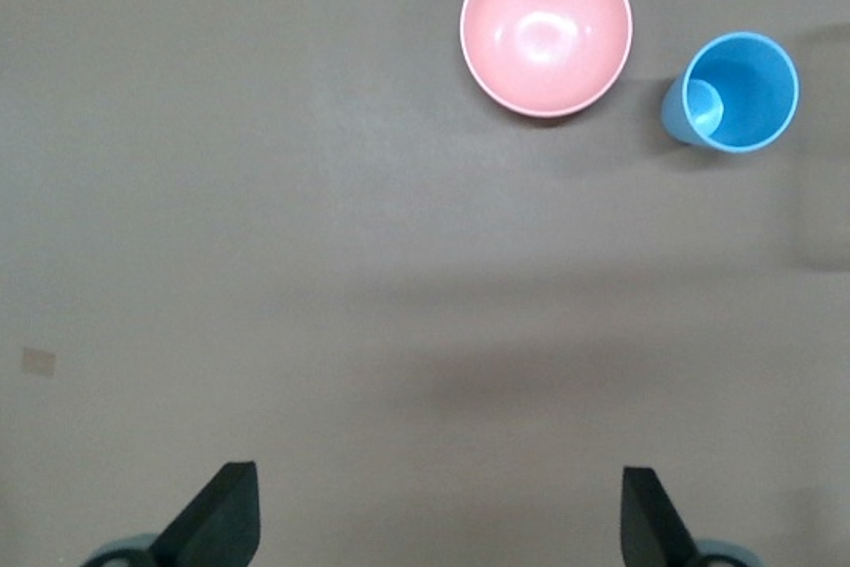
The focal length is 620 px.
Question: How far is the pink bowl at (545, 26) displaced sideways from the gripper fingers (meters)? Tell me briefly.
Answer: 0.064 m to the right, roughly.

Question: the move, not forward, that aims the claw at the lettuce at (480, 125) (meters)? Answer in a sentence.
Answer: I'd need a view that shows the lettuce, and this one doesn't.

